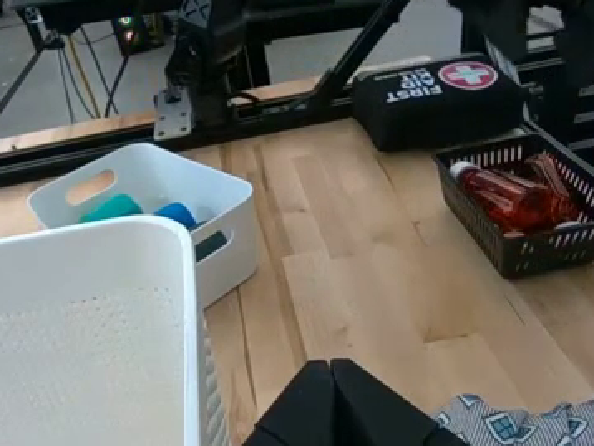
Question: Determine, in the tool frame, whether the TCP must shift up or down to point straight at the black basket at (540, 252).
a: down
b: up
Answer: a

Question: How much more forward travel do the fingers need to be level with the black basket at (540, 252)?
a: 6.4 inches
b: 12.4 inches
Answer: b

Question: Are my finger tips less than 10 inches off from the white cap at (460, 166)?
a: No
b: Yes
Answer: a

